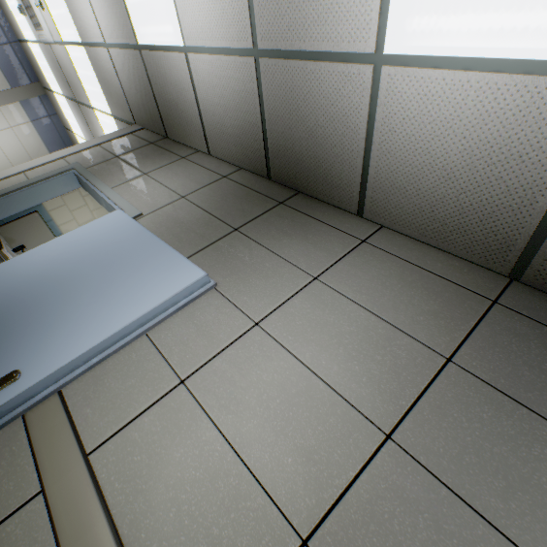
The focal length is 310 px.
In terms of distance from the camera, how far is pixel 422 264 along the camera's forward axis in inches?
76.9

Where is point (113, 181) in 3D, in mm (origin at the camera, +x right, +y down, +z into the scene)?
(-1725, -986, 3275)

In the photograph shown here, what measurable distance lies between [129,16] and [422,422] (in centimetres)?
440

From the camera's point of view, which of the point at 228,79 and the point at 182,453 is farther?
the point at 228,79

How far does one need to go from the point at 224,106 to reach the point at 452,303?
8.12 feet

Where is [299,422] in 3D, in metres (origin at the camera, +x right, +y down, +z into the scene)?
(0.11, 0.64, 1.33)

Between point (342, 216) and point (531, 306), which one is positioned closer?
point (531, 306)

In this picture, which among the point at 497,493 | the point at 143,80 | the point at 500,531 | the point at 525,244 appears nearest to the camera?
the point at 500,531

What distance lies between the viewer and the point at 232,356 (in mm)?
1587

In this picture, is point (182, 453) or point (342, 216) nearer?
point (182, 453)

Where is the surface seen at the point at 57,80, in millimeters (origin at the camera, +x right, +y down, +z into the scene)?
(-4756, -4228, 6649)

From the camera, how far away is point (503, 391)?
1357 mm

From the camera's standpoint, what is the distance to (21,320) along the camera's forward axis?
166 centimetres

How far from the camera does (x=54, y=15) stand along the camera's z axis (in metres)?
4.74

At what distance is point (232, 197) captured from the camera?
2.78m

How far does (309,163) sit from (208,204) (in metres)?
0.94

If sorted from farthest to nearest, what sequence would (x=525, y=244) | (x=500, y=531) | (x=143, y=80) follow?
(x=143, y=80), (x=525, y=244), (x=500, y=531)

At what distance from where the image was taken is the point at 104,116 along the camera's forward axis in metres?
5.57

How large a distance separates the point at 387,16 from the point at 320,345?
166 cm

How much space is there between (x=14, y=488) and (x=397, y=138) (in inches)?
98.8

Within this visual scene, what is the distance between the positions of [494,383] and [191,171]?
3059 millimetres

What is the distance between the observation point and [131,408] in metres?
1.43

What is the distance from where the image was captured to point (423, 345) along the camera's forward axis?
5.07 ft
